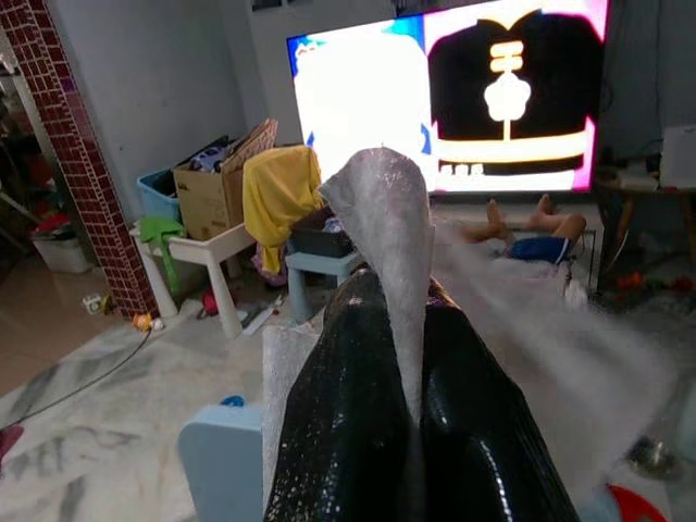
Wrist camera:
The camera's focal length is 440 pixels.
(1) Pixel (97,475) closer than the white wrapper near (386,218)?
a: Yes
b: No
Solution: b: No
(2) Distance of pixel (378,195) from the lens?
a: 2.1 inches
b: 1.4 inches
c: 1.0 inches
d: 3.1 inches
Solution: d: 3.1 inches
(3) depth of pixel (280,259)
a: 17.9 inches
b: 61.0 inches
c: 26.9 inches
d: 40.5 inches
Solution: b: 61.0 inches
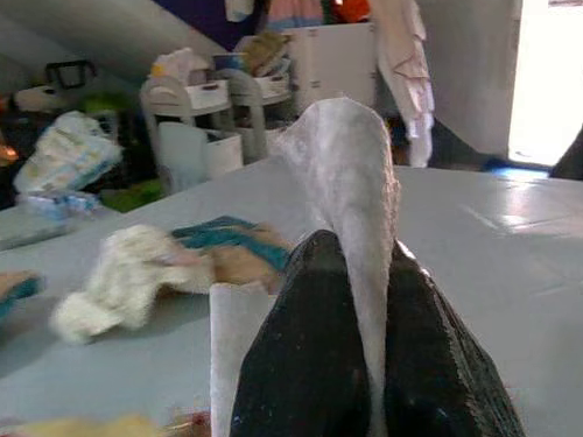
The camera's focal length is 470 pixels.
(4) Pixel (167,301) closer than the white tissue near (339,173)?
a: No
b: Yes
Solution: a: No
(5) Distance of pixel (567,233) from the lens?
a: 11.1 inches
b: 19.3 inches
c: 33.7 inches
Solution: b: 19.3 inches
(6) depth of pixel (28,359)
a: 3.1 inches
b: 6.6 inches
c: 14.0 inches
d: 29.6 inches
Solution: c: 14.0 inches
